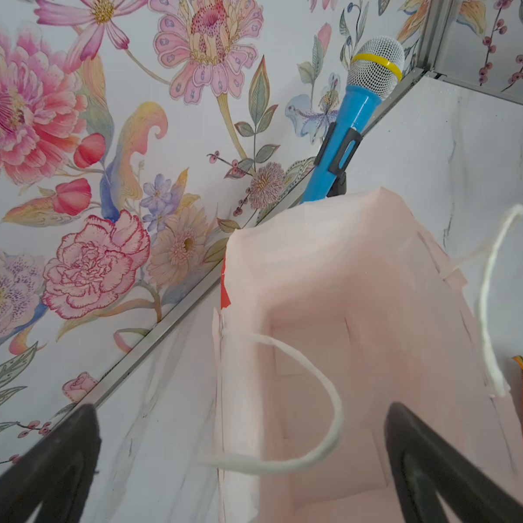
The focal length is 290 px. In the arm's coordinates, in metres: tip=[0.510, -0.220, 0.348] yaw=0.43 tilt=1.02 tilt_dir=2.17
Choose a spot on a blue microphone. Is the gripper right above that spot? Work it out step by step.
Blue microphone: pixel (375, 71)
Spot straight below the gripper: (308, 436)
Gap right in the picture ≈ 0.114 m
Gap up in the picture ≈ 0.279 m
Picture right, in the arm's axes = (cos(yaw), sin(yaw)) = (cos(0.43), sin(0.43)) = (0.909, 0.417)
Picture up, in the arm's axes = (-sin(yaw), cos(yaw)) = (-0.417, 0.909)
Move = gap right * picture right + gap up * picture up = 0.114 * (0.909, 0.417) + 0.279 * (-0.417, 0.909) = (-0.013, 0.301) m
Target = tip + move = (0.510, -0.220) + (-0.013, 0.301) = (0.497, 0.081) m
Length of the move = sqrt((-0.013)^2 + 0.301^2) = 0.301 m
Lined up (within 0.02 m)? 0.301 >= 0.02, so no
